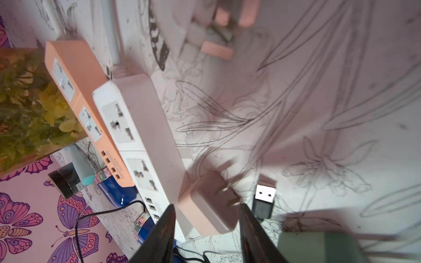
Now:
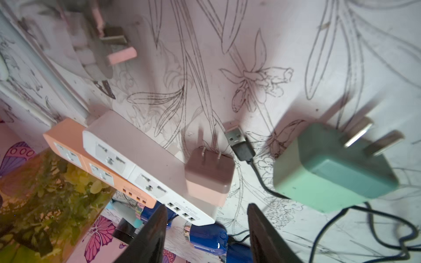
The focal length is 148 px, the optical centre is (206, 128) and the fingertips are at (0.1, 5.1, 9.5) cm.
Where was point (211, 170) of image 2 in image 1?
[220, 204]
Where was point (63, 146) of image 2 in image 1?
[63, 69]
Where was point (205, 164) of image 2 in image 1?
[217, 194]
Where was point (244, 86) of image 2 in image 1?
[313, 165]
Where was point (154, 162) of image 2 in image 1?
[162, 156]
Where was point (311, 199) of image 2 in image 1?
out of view
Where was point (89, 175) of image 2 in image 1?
[70, 112]
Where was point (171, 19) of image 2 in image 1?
[299, 63]
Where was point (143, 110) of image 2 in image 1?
[186, 103]
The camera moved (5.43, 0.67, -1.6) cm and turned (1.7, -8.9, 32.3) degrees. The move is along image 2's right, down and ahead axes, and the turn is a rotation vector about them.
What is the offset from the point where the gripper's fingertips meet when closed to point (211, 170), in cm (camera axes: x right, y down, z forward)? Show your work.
Same point in image 1: (220, 204)
Lens distortion: small
Corrected for the turn = (220, 204) rotated by (-1.7, 8.9, -32.3) degrees = (286, 186)
Shift in x = 286 - 211 = 75 px
Pixels from centre = 286 - 206 = 80 px
Depth = (focal length × move right - pixels from centre × move ahead) / shift = (148 × 5.43 - 80 × (-1.6)) / 75 = (803.64 - (-128)) / 75 = 931.64 / 75 = 12.4 cm
Right of the camera ≈ 0.4 cm
Down from the camera ≈ 3.3 cm
Offset = (right, down, depth) - fingertips = (0.4, 3.3, 12.4) - (0.1, 5.1, 9.5) = (0.3, -1.8, 2.9) cm
Between the fingers? no
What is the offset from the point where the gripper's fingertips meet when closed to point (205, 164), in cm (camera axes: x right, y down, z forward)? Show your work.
Same point in image 1: (217, 194)
Lens distortion: small
Corrected for the turn = (217, 194) rotated by (-1.7, 8.9, -32.3) degrees = (277, 178)
Shift in x = 277 - 205 = 72 px
Pixels from centre = 277 - 206 = 71 px
Depth = (focal length × move right - pixels from centre × move ahead) / shift = (148 × 5.43 - 71 × (-1.6)) / 72 = (803.64 - (-113.6)) / 72 = 917.24 / 72 = 12.7 cm
Right of the camera ≈ -0.1 cm
Down from the camera ≈ 2.8 cm
Offset = (right, down, depth) - fingertips = (-0.1, 2.8, 12.7) - (0.1, 5.1, 9.5) = (-0.2, -2.3, 3.2) cm
Between the fingers? no
